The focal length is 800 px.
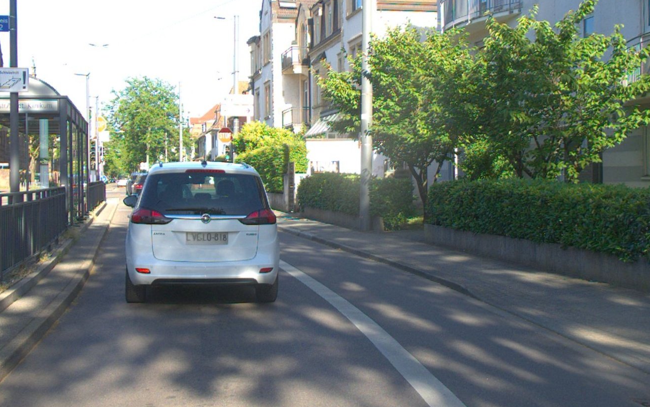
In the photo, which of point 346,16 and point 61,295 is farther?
point 346,16

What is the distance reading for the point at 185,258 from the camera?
28.5 ft

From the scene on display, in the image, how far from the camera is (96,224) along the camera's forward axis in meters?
22.6

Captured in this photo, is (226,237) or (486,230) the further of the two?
(486,230)

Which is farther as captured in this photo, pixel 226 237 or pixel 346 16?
pixel 346 16

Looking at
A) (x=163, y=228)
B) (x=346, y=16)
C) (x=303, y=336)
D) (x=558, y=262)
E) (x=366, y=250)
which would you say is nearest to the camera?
(x=303, y=336)

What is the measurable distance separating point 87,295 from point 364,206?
11.2 meters

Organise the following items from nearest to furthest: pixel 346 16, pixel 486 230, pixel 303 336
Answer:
pixel 303 336 < pixel 486 230 < pixel 346 16

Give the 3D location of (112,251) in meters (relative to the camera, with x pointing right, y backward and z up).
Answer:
(-4.23, -15.80, -0.90)

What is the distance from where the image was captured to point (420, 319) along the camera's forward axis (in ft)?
28.6

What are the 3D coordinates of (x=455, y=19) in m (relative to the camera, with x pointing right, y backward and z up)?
(3.87, -23.77, 5.18)

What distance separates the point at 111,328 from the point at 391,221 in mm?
12714

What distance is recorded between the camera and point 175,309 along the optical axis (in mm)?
9056

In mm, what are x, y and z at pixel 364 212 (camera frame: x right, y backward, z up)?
(992, -20358, -207)

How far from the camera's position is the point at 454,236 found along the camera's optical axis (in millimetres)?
15697

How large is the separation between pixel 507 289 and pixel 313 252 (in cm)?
618

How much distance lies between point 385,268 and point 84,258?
16.4 feet

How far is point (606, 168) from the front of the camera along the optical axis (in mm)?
18130

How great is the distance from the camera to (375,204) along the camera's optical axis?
2025cm

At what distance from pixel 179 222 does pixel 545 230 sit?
617 cm

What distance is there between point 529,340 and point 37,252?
6703 mm

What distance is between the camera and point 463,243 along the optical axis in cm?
1530

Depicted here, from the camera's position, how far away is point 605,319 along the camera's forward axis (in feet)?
28.0
